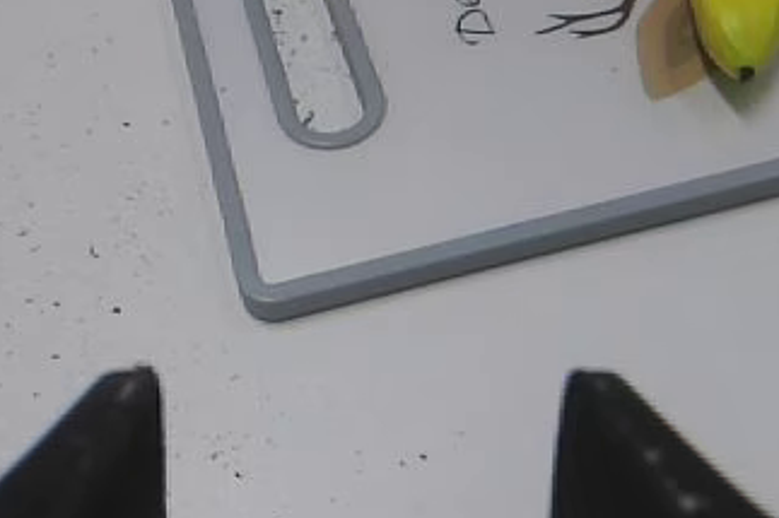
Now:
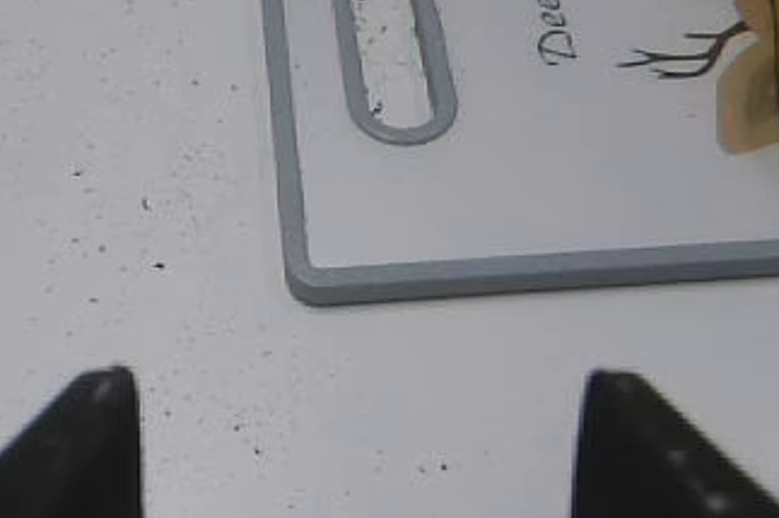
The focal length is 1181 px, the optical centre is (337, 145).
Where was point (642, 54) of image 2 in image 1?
[558, 18]
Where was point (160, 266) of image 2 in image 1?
[117, 310]
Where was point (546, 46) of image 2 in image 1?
[464, 27]
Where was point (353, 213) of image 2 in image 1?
[297, 224]
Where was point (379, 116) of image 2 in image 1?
[311, 125]
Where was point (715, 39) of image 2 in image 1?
out of view
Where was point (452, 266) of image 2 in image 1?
[401, 258]
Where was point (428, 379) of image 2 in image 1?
[395, 373]
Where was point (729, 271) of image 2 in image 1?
[673, 214]
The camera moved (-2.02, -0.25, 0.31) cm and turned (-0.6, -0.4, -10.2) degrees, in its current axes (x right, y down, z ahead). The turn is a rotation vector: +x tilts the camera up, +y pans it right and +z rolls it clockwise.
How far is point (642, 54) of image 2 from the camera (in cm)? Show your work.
In image 1: (558, 18)
Lens distortion: small
Without the rotation = (558, 18) rotated by (0.6, 0.4, 10.2) degrees = (587, 47)
Shift in x = 587 − 642 = -55 px
Pixels from centre = 587 − 337 = 250 px
Depth = (focal length × move right − pixels from centre × move ahead) ÷ shift = (1181 × (-2.02) − 250 × 0.31) ÷ (-55) = (-2385.62 − 77.5) ÷ (-55) = -2463.12 ÷ (-55) = 44.8 cm
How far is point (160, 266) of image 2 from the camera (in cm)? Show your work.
In image 1: (117, 310)
Lens distortion: small
Without the rotation = (117, 310) rotated by (0.6, 0.4, 10.2) degrees = (101, 257)
Shift in x = 101 − 160 = -59 px
Pixels from centre = 101 − 337 = -236 px
Depth = (focal length × move right − pixels from centre × move ahead) ÷ shift = (1181 × (-2.02) − (-236) × 0.31) ÷ (-59) = (-2385.62 − (-73.16)) ÷ (-59) = -2312.46 ÷ (-59) = 39.2 cm
